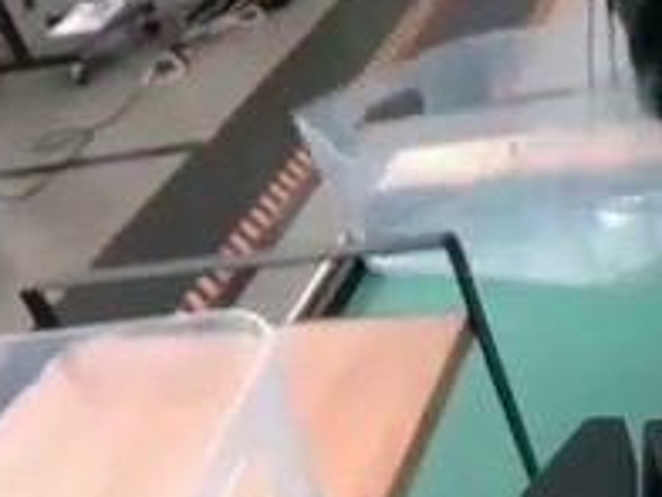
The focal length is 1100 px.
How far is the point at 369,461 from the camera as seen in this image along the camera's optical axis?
37.8 cm

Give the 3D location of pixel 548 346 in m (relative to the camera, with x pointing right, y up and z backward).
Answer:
(0.128, -0.057, -0.630)

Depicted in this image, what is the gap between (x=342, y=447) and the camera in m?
0.389

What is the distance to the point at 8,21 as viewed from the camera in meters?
4.590

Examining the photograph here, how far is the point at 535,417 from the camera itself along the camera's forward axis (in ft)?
1.910

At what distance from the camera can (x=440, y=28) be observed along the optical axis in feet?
12.017

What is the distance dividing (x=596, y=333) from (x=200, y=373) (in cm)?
26.6

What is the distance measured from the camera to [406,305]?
724 mm

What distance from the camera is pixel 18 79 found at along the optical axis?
15.284ft

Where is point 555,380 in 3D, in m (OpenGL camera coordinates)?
(0.127, -0.074, -0.604)

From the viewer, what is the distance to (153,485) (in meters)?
0.411

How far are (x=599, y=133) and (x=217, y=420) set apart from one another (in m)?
0.192

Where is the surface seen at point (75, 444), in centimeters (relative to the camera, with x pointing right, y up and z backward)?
(-9.6, -7.6, -44.8)

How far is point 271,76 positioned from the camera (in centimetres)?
379.6
